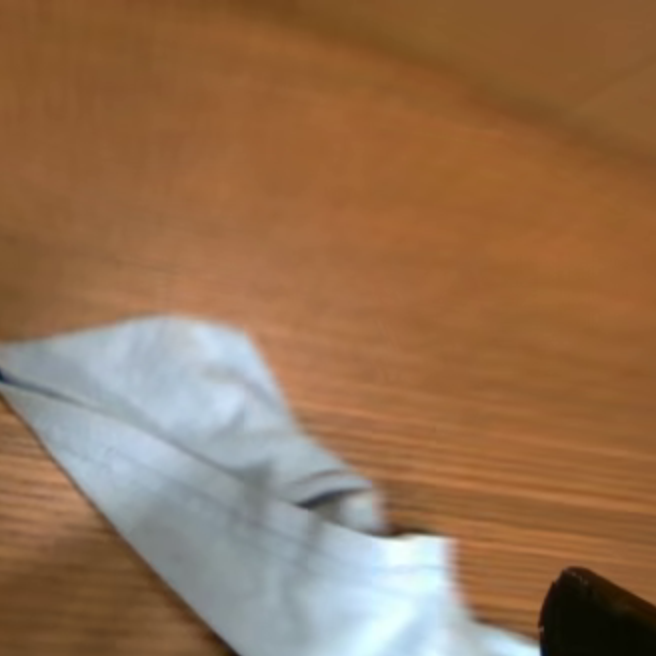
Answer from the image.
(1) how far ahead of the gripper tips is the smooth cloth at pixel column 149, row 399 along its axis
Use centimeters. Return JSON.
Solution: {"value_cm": 9.9}
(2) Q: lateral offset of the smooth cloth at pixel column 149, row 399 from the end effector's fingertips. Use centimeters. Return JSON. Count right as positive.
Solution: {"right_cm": -2.8}
